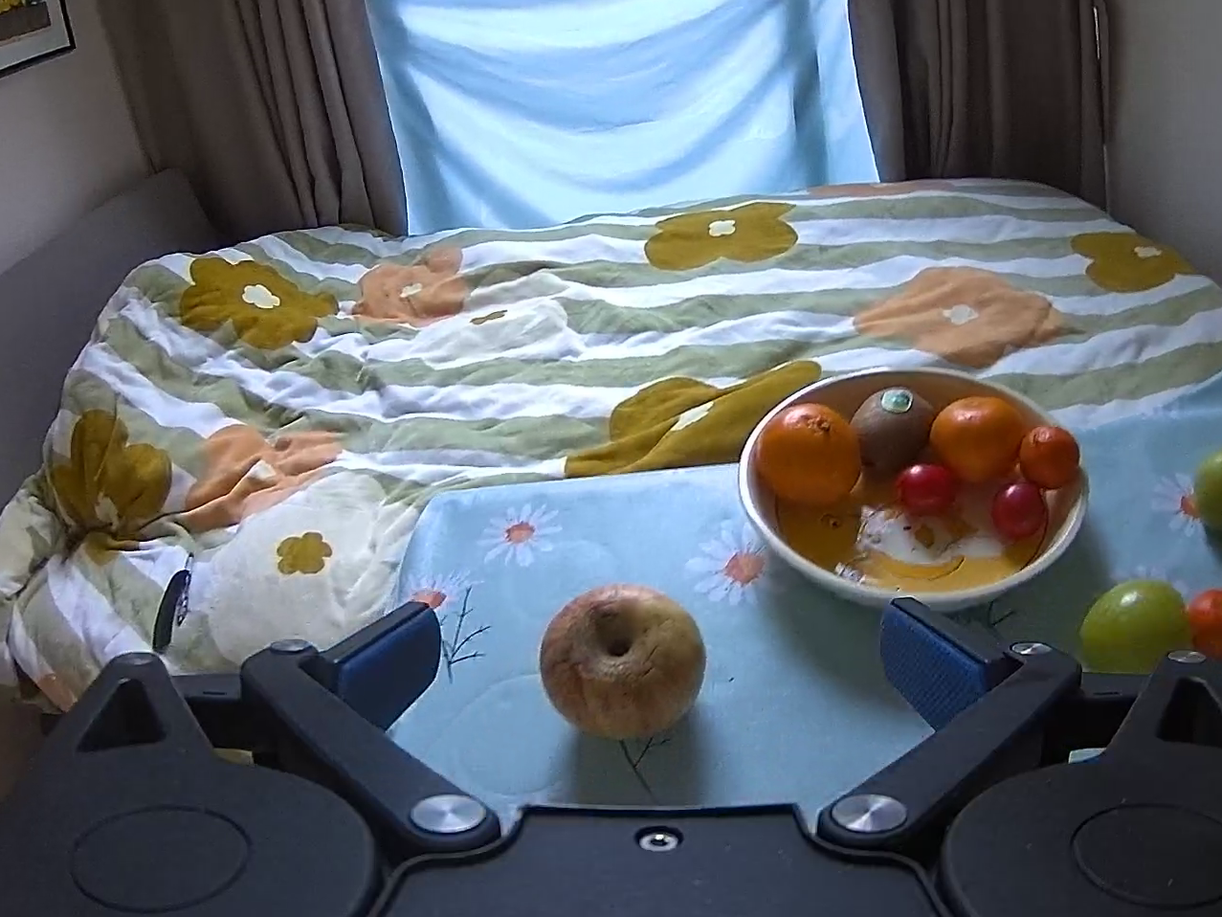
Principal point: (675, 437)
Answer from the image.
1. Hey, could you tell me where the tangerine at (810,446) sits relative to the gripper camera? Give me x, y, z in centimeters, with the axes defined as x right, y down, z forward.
8.2, -0.1, 38.3
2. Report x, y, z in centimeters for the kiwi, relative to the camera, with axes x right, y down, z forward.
14.0, -1.6, 40.7
